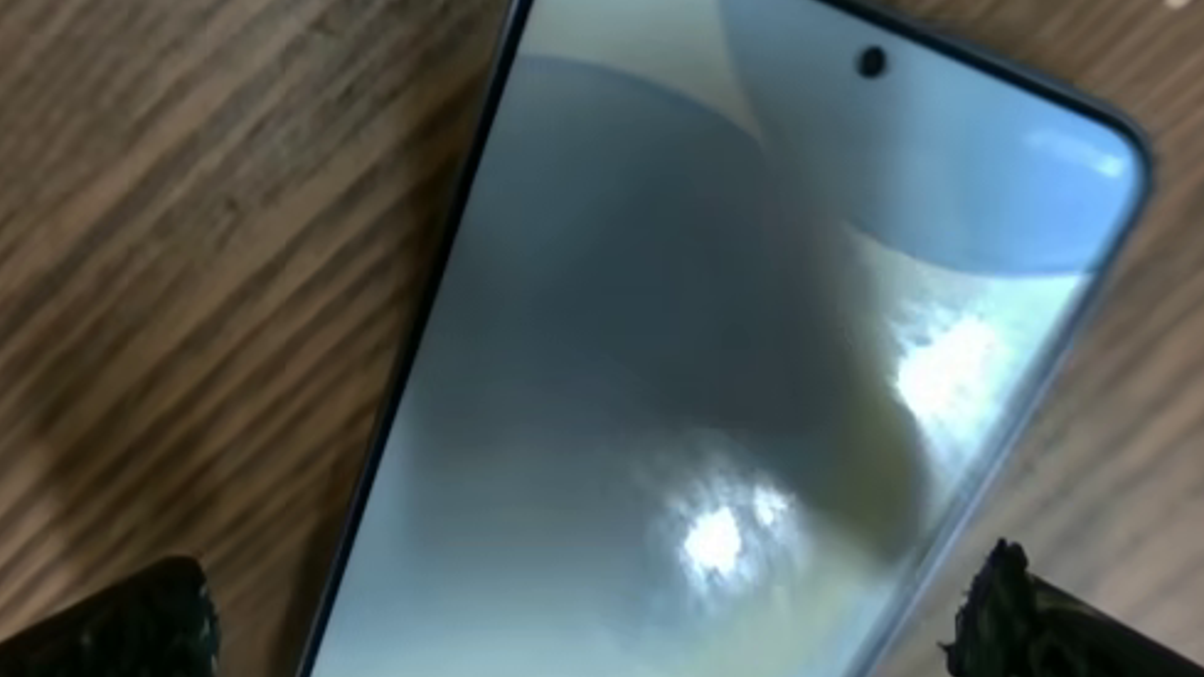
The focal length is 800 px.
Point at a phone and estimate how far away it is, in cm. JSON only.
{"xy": [794, 210], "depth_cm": 9.4}
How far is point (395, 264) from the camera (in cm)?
9.8
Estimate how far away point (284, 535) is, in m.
0.110
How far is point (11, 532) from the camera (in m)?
0.107
